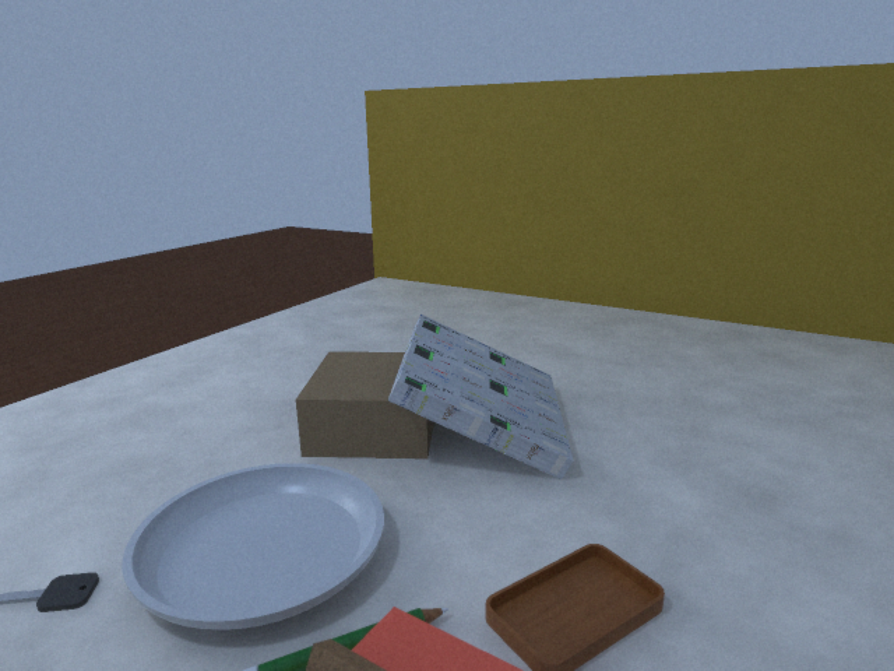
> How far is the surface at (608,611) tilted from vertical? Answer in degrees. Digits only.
90
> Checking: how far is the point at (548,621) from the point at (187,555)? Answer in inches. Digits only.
8.6
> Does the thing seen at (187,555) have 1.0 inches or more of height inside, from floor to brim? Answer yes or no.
No.
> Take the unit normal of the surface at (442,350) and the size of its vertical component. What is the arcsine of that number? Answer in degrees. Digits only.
64
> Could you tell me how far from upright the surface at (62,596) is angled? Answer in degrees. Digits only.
90
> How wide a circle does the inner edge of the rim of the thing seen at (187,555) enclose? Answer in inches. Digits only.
5.6
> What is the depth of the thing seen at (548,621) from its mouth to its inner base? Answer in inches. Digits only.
0.3
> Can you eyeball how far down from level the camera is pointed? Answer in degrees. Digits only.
19
